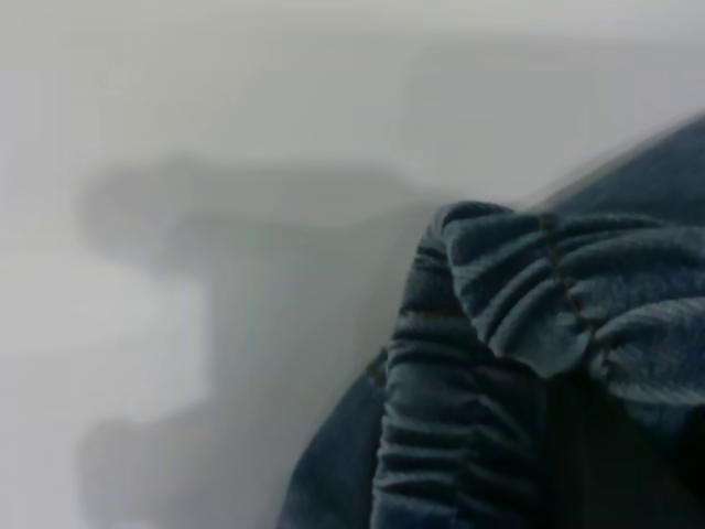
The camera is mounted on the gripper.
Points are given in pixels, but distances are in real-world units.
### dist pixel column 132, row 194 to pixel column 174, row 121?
22 millimetres.

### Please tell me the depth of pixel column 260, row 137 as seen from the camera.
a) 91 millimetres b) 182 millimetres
b) 182 millimetres

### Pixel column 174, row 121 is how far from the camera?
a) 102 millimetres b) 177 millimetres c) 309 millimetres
b) 177 millimetres

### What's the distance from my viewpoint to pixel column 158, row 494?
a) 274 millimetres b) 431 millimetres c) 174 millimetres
c) 174 millimetres

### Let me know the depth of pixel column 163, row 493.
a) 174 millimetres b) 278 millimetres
a) 174 millimetres

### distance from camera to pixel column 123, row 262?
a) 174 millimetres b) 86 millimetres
a) 174 millimetres

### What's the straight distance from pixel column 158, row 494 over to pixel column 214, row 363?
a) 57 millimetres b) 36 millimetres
b) 36 millimetres

